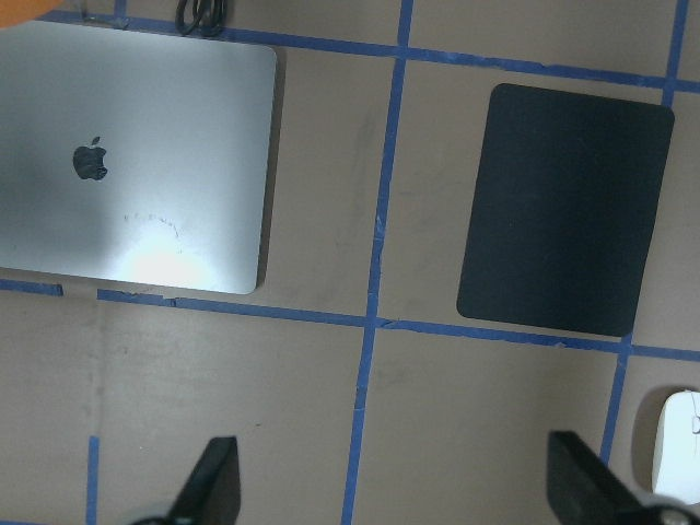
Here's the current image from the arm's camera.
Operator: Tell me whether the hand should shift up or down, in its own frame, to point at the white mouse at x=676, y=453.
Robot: Down.
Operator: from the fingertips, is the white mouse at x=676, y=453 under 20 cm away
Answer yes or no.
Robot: No.
